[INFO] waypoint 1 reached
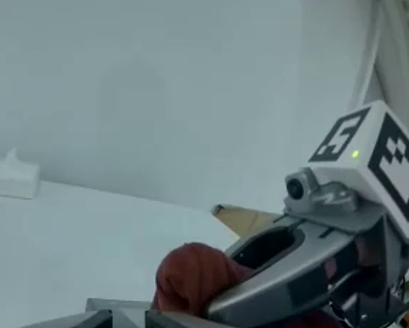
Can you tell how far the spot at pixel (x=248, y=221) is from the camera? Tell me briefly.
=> Roughly 111.0 cm from the viewpoint.
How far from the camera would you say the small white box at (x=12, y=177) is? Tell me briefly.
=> 27.5 cm.
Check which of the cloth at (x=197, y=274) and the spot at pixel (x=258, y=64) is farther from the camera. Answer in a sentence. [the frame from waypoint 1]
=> I think the spot at pixel (x=258, y=64).
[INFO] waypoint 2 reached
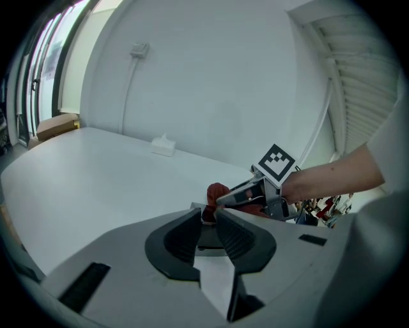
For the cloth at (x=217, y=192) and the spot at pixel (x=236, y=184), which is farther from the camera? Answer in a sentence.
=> The spot at pixel (x=236, y=184) is more distant.
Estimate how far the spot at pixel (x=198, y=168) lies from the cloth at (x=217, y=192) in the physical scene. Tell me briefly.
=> About 20.3 cm apart.
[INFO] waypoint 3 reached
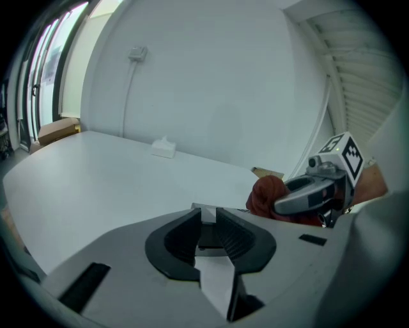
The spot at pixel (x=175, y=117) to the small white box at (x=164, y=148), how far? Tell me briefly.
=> Estimated: 23.3 cm.
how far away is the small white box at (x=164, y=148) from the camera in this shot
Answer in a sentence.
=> Its depth is about 38.9 cm.
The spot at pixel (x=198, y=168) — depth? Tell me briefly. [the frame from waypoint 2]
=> Approximately 41.7 cm.
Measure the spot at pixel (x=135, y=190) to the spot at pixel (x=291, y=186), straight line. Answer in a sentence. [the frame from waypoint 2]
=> My estimate is 34.5 cm.
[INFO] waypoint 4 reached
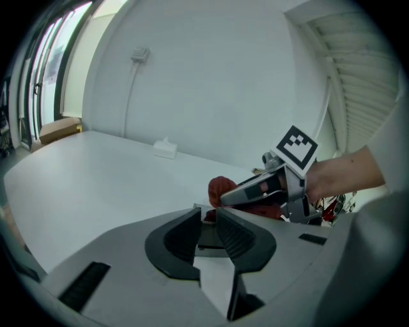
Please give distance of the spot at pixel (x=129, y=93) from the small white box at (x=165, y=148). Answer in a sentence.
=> The distance is about 42.6 cm.
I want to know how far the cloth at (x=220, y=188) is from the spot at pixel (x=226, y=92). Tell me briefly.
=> Just about 58.1 cm.
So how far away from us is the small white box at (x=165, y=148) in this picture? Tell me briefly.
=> Close to 39.4 cm.
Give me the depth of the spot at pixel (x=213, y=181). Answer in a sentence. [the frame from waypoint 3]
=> Its depth is about 37.6 cm.
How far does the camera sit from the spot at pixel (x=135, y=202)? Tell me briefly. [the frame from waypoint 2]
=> 17.9 cm.
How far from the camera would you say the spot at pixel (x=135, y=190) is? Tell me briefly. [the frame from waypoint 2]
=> Roughly 20.6 cm.
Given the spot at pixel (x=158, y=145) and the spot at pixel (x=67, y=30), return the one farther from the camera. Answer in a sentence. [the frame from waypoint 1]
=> I think the spot at pixel (x=158, y=145).
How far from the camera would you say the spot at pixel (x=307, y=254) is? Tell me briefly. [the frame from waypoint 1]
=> Depth: 13.2 cm.
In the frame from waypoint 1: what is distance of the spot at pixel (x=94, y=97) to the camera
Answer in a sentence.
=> I'd say 50.6 cm.
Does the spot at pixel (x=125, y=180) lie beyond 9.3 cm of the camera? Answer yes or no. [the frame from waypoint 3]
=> yes
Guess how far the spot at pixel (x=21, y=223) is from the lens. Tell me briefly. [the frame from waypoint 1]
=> 24.0 cm, roughly.
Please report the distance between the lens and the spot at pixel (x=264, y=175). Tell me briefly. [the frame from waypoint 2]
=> Estimated at 16.3 cm.
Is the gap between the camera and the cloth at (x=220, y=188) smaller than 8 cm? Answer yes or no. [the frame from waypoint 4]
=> no
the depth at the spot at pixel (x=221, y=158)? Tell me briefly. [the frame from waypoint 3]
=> Depth: 70.2 cm.
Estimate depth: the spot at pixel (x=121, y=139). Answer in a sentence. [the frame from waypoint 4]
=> Its depth is about 42.4 cm.
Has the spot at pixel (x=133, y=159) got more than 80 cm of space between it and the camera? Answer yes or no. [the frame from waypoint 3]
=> no
